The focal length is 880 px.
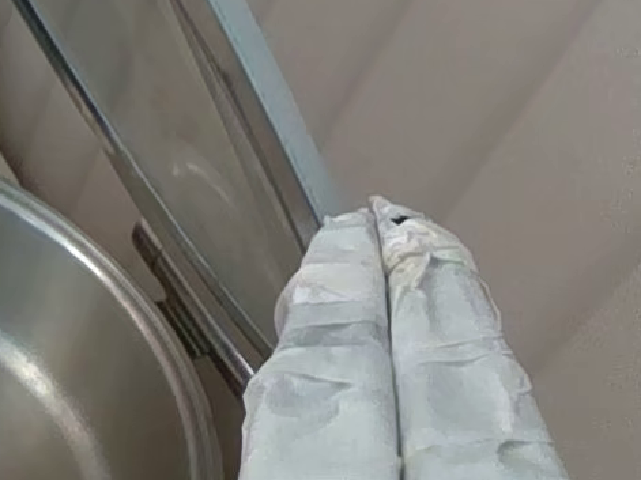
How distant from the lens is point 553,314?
32.8 cm

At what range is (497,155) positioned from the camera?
0.345m

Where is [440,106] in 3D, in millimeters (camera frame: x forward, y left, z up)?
(363, -49, 55)

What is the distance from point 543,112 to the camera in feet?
1.084

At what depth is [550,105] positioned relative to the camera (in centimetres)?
32.9

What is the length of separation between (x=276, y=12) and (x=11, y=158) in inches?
10.43

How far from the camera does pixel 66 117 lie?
1.854 feet

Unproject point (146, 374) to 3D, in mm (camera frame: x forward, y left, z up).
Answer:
(393, 80, -62)

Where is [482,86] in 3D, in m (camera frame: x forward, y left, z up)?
(0.349, -0.063, 0.061)

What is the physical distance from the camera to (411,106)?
14.69 inches

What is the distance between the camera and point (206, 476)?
34.4 cm

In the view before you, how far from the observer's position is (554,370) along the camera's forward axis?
328 mm

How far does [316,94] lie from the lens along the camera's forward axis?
1.353ft

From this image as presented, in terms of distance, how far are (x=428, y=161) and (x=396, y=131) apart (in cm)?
2.2
